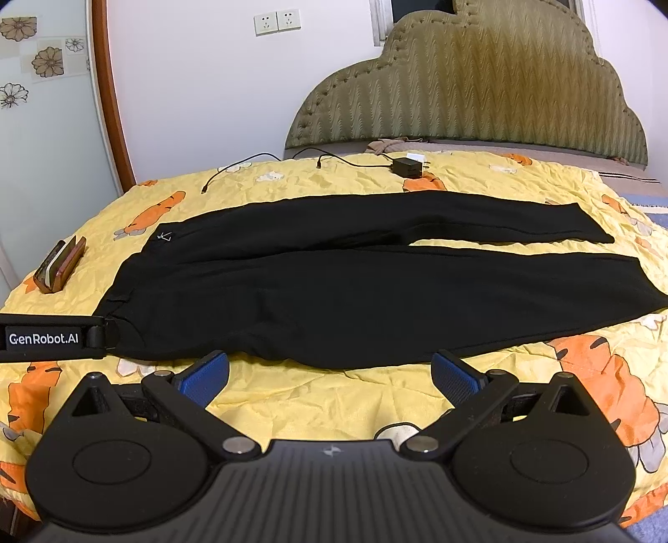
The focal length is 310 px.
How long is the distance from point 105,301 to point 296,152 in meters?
1.00

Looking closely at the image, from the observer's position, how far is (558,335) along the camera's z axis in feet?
0.81

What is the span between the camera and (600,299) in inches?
10.63

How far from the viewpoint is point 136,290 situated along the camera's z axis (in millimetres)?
363

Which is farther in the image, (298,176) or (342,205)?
(298,176)

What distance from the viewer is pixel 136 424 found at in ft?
0.18

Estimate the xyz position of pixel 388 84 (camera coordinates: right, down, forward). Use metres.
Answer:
(0.211, -0.740, 1.010)

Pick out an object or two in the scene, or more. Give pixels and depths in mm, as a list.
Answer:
- bedspread (335,401): 225 mm
- headboard (480,91): 1009 mm

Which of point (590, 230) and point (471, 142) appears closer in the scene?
point (590, 230)

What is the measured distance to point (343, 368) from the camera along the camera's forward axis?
0.25 metres

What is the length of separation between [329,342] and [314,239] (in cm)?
17.5

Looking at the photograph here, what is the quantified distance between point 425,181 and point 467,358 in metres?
0.47

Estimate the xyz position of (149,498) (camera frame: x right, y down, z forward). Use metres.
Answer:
(-0.030, 0.036, 0.036)

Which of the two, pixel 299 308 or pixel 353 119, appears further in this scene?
pixel 353 119

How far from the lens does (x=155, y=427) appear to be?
56 millimetres

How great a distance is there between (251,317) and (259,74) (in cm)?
110.7

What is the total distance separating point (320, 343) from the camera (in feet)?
0.89

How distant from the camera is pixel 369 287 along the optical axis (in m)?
0.33
